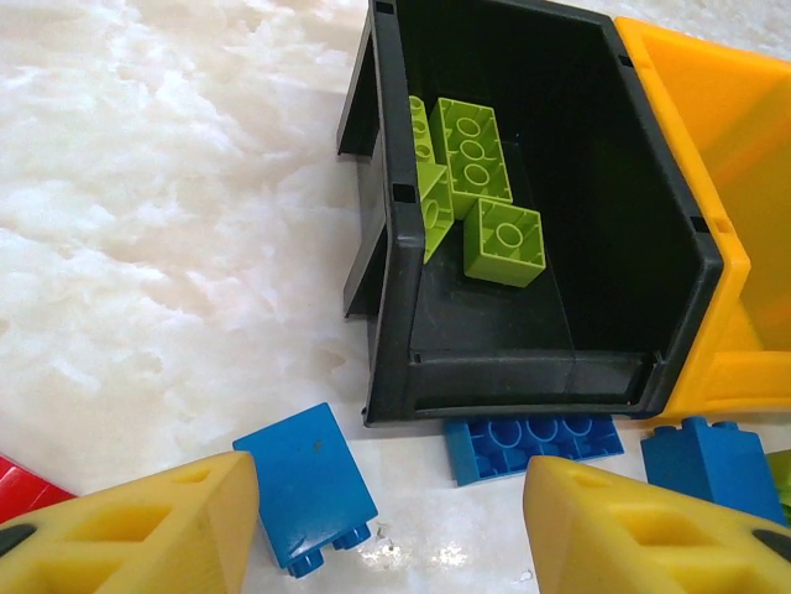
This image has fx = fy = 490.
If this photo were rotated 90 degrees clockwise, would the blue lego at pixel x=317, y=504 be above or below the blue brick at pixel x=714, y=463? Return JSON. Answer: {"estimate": "above"}
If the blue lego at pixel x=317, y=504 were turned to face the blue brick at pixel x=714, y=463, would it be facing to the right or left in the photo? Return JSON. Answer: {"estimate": "right"}
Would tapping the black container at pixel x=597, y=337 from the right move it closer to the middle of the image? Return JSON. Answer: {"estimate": "yes"}
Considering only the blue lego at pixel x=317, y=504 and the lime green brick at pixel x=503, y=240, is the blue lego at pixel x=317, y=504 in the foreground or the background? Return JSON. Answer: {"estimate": "the foreground"}
